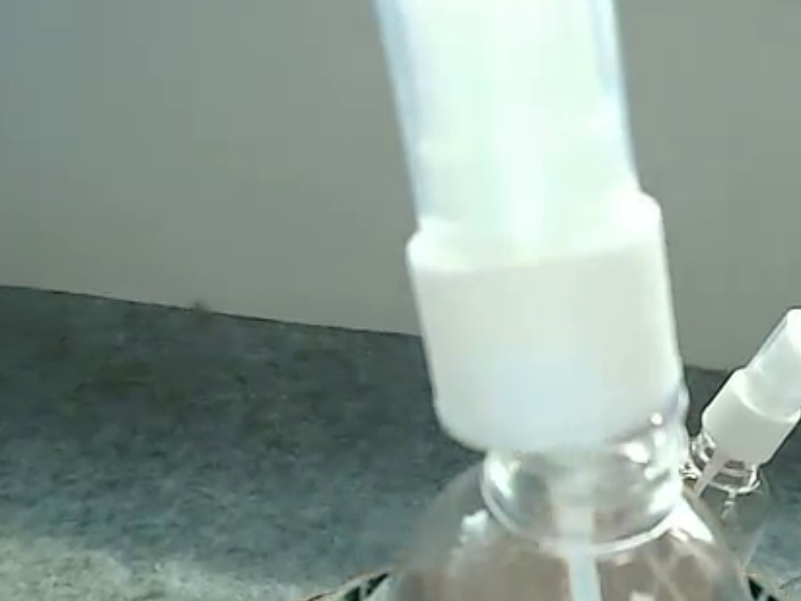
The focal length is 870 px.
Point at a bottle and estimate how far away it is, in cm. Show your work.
Pixel: (751, 417)
Endpoints: (708, 406), (782, 439)
Size in the image = √((782 − 708)² + (439 − 406)²) = 81 px
Physical size ≈ 2.2 cm
Distance from the camera = focal length × physical size / size in the image = 870 × 2.2 / 81 = 23.6 cm
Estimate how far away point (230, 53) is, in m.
0.36
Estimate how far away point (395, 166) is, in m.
0.40
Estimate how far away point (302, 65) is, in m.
0.36
